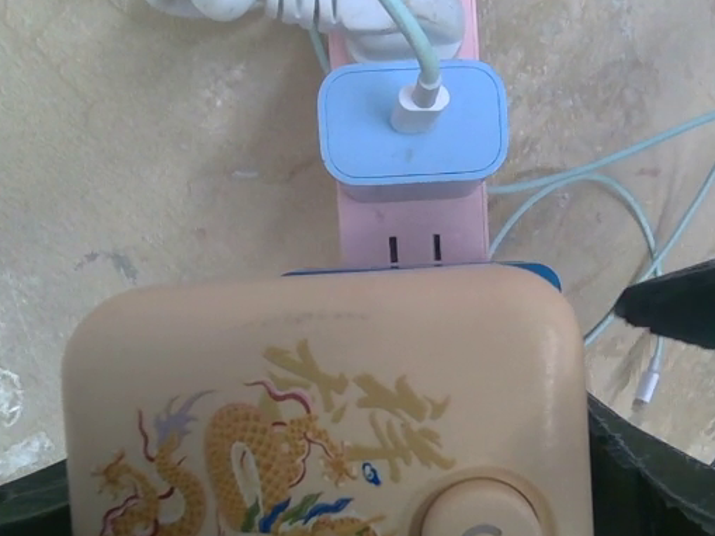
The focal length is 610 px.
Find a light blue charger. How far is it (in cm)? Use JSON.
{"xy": [412, 128], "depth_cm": 13.2}
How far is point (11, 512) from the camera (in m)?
0.063
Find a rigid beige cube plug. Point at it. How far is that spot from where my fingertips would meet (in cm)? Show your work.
Where the fingertips would meet: pixel (405, 381), depth ≈ 14.8 cm
Rigid beige cube plug: pixel (325, 416), depth ≈ 6.4 cm
Forward = object depth - fingertip depth = 6.4 - 14.8 = -8.4 cm
Right of the fingertips ≈ -0.4 cm
Down from the fingertips ≈ -1.0 cm
Straight-line distance = √(forward² + right² + down²) = √((-8.4)² + (-0.4)² + (-1.0)²) = 8.5 cm
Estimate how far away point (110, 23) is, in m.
0.193
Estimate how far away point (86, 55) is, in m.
0.192
